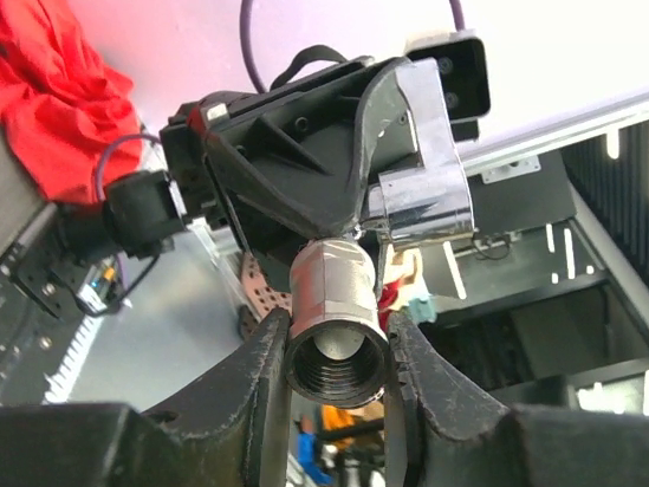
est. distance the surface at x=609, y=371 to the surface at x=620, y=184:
1.6m
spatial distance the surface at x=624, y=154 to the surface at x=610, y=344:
1.6m
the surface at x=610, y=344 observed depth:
4.4m
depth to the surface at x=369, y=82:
0.2m
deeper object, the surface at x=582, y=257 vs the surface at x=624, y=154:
the surface at x=582, y=257
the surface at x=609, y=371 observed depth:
4.1m
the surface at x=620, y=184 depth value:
4.3m
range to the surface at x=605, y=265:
4.4m
